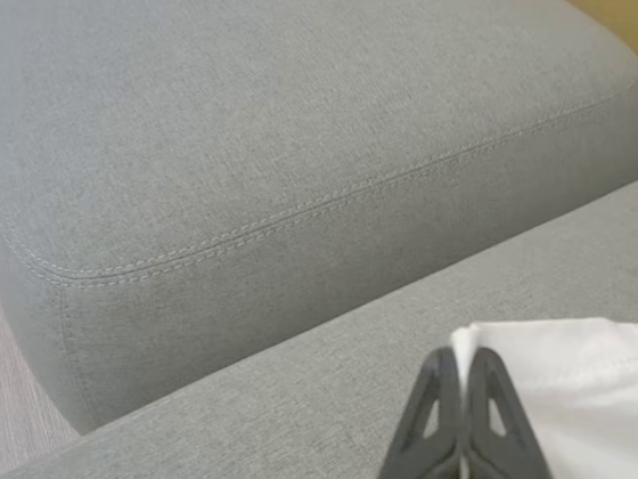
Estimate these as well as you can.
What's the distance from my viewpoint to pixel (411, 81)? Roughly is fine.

roughly 445 millimetres

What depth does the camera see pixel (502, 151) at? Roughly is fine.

roughly 426 millimetres

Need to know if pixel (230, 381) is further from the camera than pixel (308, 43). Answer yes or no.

no

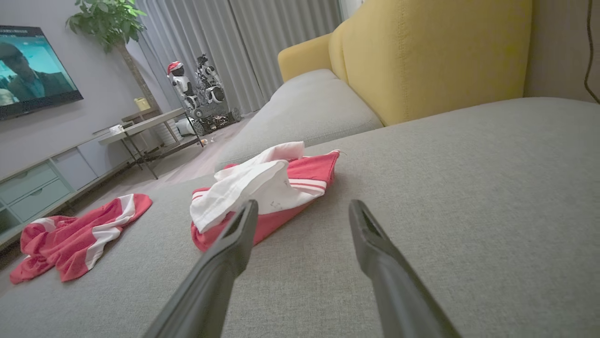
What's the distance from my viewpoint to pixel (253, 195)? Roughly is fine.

roughly 224 millimetres

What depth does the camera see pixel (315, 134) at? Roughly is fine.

roughly 687 millimetres

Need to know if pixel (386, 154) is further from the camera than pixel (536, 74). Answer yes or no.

no

